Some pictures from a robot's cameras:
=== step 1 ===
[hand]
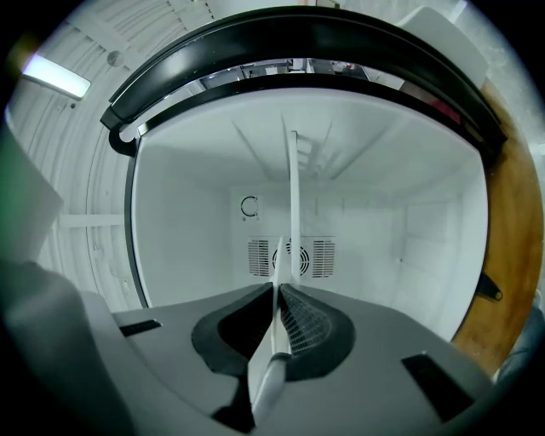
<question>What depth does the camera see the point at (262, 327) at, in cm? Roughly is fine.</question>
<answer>9cm</answer>
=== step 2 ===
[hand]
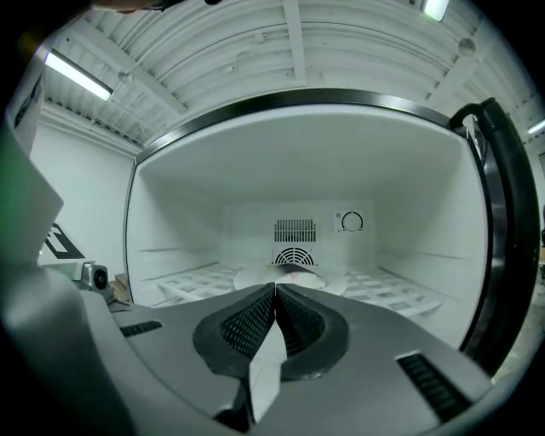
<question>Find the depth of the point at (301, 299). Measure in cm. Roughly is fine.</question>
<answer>8cm</answer>
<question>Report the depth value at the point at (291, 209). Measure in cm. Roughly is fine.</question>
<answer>30cm</answer>
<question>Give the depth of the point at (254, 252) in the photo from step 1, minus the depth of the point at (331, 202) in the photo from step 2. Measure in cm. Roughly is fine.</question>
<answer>4cm</answer>
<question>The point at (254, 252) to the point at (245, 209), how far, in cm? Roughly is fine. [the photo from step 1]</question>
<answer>11cm</answer>
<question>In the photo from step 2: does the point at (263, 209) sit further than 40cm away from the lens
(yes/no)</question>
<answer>no</answer>
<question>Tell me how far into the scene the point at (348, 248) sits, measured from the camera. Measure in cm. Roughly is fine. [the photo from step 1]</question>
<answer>29cm</answer>
